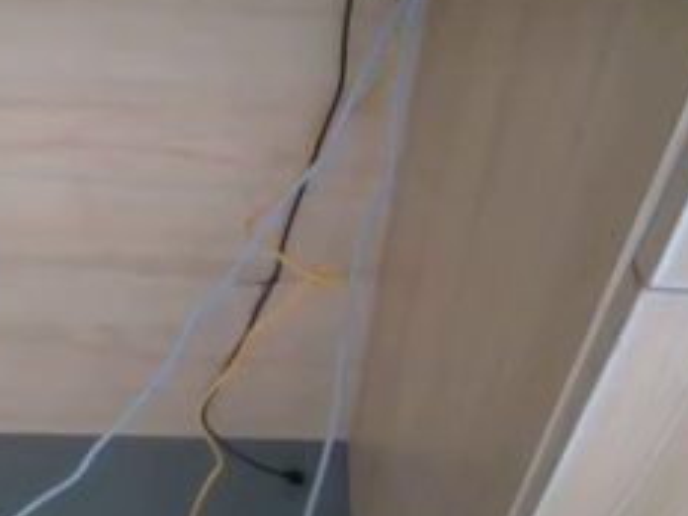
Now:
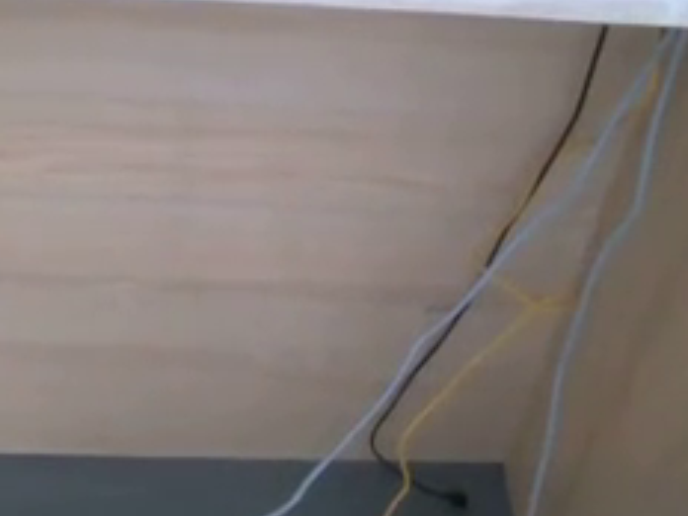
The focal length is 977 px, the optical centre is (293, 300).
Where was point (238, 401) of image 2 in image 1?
[68, 375]
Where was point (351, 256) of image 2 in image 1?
[149, 228]
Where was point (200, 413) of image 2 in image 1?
[32, 387]
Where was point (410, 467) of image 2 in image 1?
[250, 444]
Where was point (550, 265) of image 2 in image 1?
[345, 237]
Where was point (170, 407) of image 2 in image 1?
[2, 381]
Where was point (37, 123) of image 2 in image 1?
out of view
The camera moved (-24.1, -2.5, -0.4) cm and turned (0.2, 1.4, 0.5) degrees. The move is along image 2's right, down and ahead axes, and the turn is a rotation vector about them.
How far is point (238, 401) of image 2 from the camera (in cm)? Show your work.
Match in image 1: (68, 375)
Lens distortion: small
With the camera's turn undone = (68, 375) rotated by (-0.2, -1.4, -0.5) degrees = (43, 381)
Disparity in x = 43 − 238 = -195 px
Pixels from centre = 43 − 293 = -250 px
Depth = (focal length × move right − pixels from centre × move ahead) / disparity = (977 × (-24.1) − (-250) × (-0.4)) / (-195) = (-23545.7 − 100) / (-195) = -23645.7 / (-195) = 121.3 cm
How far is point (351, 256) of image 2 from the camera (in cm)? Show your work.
Match in image 1: (149, 228)
Lens distortion: small
With the camera's turn undone = (149, 228) rotated by (-0.2, -1.4, -0.5) degrees = (124, 233)
Disparity in x = 124 − 351 = -227 px
Pixels from centre = 124 − 293 = -169 px
Depth = (focal length × move right − pixels from centre × move ahead) / disparity = (977 × (-24.1) − (-169) × (-0.4)) / (-227) = (-23545.7 − 67.6) / (-227) = -23613.3 / (-227) = 104.0 cm
